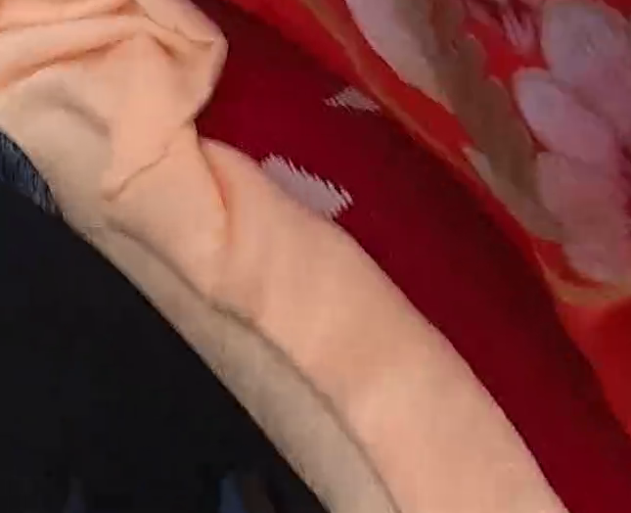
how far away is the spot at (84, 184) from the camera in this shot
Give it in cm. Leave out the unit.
16
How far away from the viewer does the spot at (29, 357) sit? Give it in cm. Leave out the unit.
14
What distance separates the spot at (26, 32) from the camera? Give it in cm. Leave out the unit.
17
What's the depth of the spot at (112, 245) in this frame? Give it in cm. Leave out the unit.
15
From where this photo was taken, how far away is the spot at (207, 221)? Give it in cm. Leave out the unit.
14
